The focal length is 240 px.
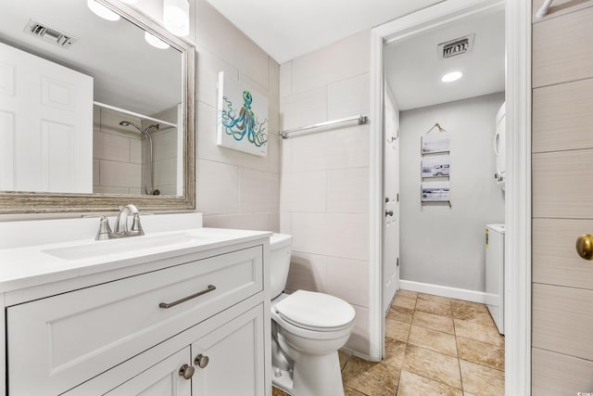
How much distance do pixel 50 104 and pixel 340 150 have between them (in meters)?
1.44

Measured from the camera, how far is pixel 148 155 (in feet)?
3.67

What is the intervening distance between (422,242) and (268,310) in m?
2.31

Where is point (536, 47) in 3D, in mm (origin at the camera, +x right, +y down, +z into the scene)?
(1093, -685, 1086)

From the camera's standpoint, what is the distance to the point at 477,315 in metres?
2.12

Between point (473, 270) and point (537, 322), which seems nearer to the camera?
point (537, 322)

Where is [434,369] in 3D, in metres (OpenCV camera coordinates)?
(0.83, 1.04, 1.44)

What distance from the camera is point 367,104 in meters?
1.56

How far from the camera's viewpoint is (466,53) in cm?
176

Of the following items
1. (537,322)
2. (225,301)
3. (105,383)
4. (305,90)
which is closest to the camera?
(105,383)

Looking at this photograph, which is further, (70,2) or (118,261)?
(70,2)

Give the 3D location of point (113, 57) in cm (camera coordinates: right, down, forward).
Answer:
(-79, -61, 103)

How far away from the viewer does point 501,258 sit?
1732mm

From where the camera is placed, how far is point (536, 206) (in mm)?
1081

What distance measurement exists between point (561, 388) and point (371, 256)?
37.2 inches

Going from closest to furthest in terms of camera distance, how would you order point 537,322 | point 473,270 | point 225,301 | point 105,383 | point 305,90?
point 105,383 < point 225,301 < point 537,322 < point 305,90 < point 473,270

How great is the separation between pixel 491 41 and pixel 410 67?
0.51 metres

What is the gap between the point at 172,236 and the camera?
1.02 metres

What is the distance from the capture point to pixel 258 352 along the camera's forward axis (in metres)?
0.95

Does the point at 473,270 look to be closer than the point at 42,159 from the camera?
No

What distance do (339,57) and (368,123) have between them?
0.55 meters

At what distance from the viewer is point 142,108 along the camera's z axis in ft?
3.65

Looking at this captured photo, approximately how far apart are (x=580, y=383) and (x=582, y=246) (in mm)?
608
